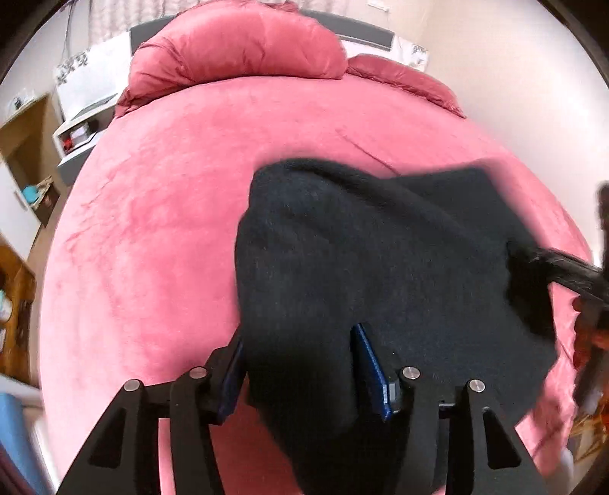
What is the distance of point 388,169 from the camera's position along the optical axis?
15.02 inches

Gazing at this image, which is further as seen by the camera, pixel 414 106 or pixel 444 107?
pixel 444 107

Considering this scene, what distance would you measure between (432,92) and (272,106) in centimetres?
102.1

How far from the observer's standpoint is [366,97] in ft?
2.374

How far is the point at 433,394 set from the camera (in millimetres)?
57

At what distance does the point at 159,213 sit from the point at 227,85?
66.4cm

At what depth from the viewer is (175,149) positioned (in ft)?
1.173

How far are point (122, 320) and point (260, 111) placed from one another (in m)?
0.515

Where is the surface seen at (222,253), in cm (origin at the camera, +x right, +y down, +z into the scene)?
(-8.4, 0.6, 23.2)

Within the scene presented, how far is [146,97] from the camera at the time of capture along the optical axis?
0.547m

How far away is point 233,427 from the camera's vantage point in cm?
12.2

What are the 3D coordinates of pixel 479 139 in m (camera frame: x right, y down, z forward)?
(0.834, -0.539, 0.799)

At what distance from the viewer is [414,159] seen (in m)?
0.432

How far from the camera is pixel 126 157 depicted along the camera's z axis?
1.145ft

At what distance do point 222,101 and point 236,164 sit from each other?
361 millimetres

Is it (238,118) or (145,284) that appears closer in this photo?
(145,284)

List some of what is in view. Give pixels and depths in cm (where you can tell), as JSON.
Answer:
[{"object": "pink bed", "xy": [159, 212], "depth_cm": 25.7}, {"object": "dark fleece garment", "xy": [362, 243]}]

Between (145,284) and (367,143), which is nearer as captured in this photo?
(145,284)
